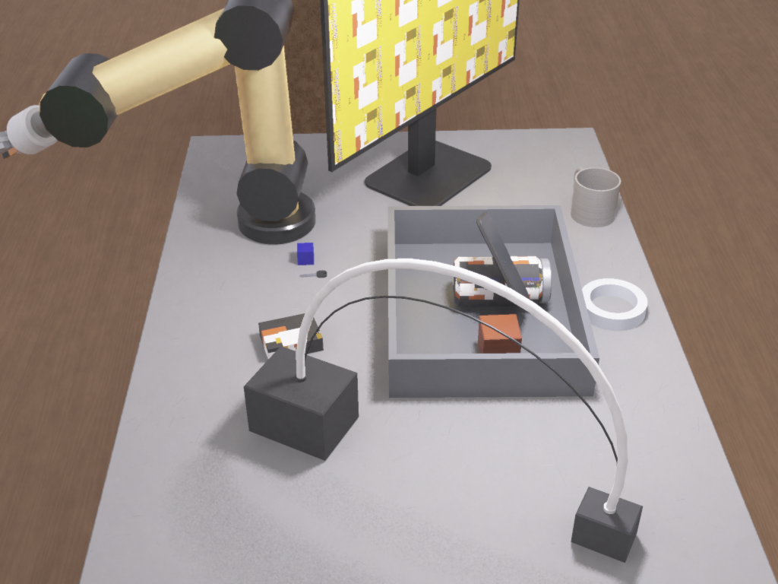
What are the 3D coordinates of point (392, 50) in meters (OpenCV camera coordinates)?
(0.006, -0.410, 1.707)

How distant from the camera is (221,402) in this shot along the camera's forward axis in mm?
1467

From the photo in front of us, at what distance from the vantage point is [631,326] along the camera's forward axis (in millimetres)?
1592

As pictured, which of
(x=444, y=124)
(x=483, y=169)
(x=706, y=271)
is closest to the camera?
(x=483, y=169)

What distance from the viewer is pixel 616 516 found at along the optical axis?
1225mm

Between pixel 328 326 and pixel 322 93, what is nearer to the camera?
pixel 328 326

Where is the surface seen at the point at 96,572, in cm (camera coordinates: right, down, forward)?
(-35.9, 34.4, 123.2)

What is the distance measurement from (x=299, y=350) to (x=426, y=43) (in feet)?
2.305

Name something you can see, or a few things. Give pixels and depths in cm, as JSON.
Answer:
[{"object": "monitor", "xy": [406, 84], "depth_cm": 177.9}, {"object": "cube", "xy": [495, 340], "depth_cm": 148.8}]

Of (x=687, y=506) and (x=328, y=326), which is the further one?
(x=328, y=326)

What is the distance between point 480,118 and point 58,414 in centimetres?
184.0

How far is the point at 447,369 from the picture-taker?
56.67 inches

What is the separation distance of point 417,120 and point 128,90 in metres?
0.554

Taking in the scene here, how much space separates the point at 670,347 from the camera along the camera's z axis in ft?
5.118

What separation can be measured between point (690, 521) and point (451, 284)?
0.573 meters

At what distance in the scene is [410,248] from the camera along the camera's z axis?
5.804 ft

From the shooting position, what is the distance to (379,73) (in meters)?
1.703

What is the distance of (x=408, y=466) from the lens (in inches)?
53.81
